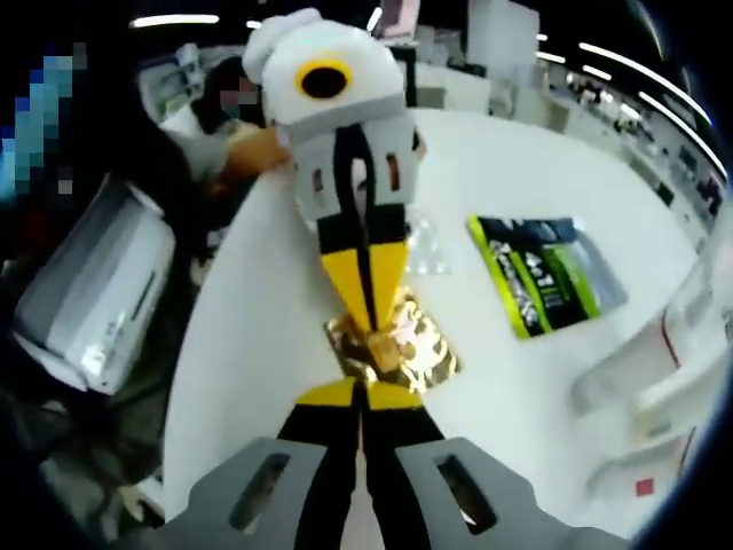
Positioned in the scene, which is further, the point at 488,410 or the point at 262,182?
the point at 262,182

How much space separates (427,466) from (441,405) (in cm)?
7.8

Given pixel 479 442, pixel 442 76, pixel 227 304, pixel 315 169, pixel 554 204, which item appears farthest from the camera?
pixel 442 76

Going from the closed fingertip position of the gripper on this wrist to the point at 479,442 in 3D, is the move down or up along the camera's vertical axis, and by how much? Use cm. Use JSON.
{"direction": "down", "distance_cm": 3.7}

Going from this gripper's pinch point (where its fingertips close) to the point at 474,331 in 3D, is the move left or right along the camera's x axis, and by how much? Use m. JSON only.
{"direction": "right", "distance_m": 0.060}

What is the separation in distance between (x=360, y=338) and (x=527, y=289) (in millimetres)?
130

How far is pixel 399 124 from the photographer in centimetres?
12.1

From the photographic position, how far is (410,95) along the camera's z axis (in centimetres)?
77.8

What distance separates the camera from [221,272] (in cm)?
19.1

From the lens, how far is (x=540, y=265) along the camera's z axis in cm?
16.5

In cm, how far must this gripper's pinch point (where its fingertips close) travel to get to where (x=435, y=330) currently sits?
4.3

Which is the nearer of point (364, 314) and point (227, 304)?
point (364, 314)

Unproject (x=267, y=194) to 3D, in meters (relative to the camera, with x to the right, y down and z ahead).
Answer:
(-0.113, -0.095, 0.262)

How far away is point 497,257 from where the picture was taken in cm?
17.5

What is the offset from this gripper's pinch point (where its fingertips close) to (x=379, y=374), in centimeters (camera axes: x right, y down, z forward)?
(-0.2, 0.1, 0.1)

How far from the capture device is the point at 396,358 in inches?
5.25

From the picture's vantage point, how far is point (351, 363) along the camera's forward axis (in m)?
0.134

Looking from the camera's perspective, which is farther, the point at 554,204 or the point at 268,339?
the point at 554,204

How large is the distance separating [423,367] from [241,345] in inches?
4.71

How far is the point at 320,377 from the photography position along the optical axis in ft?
0.432

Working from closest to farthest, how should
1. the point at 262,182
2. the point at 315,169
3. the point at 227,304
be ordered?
1. the point at 315,169
2. the point at 227,304
3. the point at 262,182

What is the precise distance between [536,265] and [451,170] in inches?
6.33

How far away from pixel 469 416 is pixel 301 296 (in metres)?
0.134

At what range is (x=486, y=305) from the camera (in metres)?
0.152

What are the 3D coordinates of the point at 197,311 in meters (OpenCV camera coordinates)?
(-0.137, 0.030, 0.167)

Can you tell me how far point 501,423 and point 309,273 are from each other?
0.166m

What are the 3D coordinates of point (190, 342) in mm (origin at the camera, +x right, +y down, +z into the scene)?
(-134, 53, 149)
